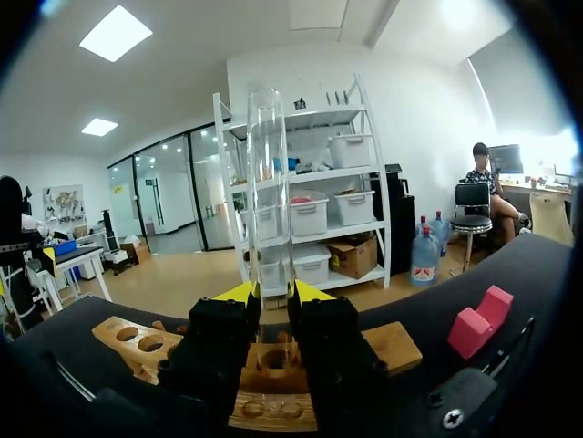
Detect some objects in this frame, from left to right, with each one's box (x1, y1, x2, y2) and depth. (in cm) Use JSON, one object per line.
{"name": "cardboard box", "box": [120, 239, 151, 264], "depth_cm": 295.3}
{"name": "white metal shelf", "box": [222, 105, 366, 139], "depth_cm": 137.3}
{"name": "white metal shelf", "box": [230, 165, 378, 193], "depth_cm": 129.8}
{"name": "white plastic storage bin", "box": [240, 206, 278, 241], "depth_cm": 10.2}
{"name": "white metal shelf", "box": [240, 221, 384, 251], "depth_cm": 130.0}
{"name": "white plastic storage bin", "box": [282, 244, 331, 286], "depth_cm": 135.2}
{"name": "white plastic storage bin", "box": [291, 191, 329, 236], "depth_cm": 127.0}
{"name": "white metal shelf", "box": [312, 266, 385, 290], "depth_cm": 138.9}
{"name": "cardboard box", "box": [327, 235, 377, 279], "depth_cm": 130.0}
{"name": "white plastic storage bin", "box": [329, 136, 371, 168], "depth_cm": 124.5}
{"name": "white plastic storage bin", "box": [335, 191, 374, 226], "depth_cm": 129.4}
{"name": "black speaker", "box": [370, 172, 416, 276], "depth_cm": 138.5}
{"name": "blue water jug", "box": [410, 224, 439, 286], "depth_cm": 113.5}
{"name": "blue water jug", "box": [430, 211, 450, 256], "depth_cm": 138.3}

